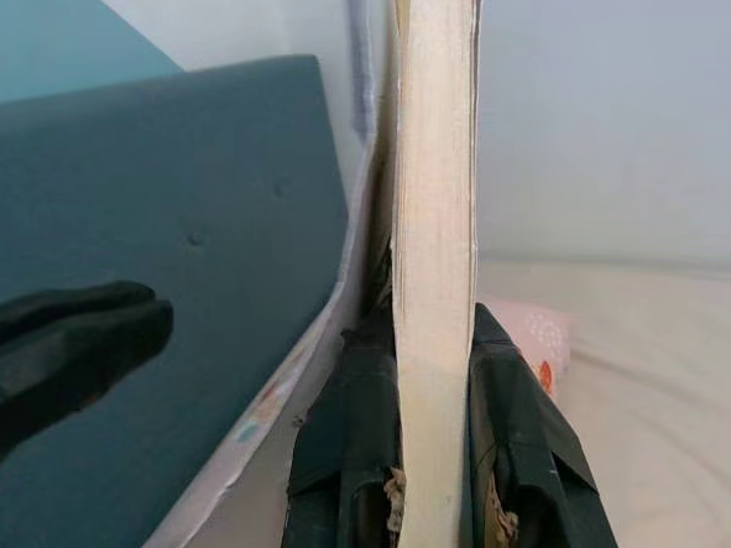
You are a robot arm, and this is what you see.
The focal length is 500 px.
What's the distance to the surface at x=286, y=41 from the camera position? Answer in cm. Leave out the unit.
89.9

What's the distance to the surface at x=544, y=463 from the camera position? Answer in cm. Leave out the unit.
6.2

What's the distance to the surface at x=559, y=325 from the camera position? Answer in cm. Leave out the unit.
60.6

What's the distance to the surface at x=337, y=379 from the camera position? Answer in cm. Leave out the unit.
7.2

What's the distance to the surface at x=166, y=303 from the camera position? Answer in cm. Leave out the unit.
15.1

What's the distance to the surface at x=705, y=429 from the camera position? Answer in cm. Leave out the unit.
55.7

